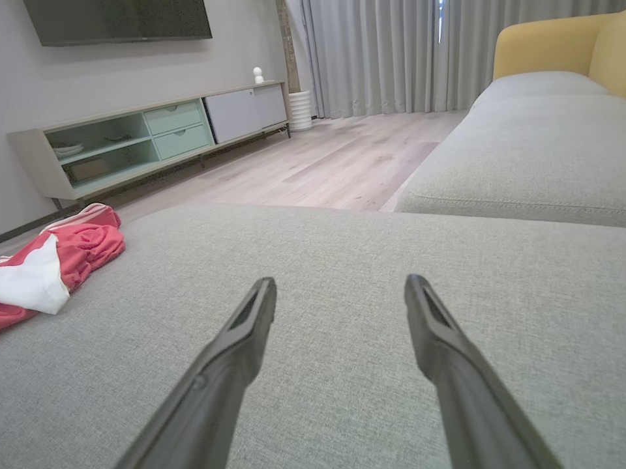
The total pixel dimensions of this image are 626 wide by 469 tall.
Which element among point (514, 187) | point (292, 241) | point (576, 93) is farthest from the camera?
point (576, 93)

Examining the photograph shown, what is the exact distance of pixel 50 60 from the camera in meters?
1.897

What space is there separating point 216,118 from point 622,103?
2.248 meters

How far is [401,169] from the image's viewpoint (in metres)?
1.816

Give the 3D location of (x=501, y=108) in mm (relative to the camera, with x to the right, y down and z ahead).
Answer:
(609, -409, 1019)

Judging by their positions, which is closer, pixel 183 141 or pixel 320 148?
pixel 183 141

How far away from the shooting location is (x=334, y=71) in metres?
3.802

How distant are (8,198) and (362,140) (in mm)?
2270

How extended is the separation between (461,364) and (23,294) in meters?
0.423

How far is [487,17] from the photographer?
2874mm

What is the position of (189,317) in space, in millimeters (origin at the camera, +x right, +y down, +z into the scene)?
(-107, 72, 280)

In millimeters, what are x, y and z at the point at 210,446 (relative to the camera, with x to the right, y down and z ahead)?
(-20, 40, 59)

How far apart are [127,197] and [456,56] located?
3.140 m

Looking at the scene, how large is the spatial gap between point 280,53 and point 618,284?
12.472ft

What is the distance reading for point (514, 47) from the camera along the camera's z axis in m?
2.199

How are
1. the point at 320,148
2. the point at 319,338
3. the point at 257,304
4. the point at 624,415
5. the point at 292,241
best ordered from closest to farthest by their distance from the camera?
the point at 257,304 → the point at 624,415 → the point at 319,338 → the point at 292,241 → the point at 320,148

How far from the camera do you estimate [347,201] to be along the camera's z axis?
1.508 m

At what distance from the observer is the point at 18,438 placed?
0.701 feet

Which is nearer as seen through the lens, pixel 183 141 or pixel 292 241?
pixel 292 241

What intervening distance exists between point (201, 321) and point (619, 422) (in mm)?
282

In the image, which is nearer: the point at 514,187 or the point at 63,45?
the point at 514,187

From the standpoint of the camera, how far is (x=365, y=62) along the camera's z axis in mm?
3603

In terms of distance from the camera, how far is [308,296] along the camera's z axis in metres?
0.272
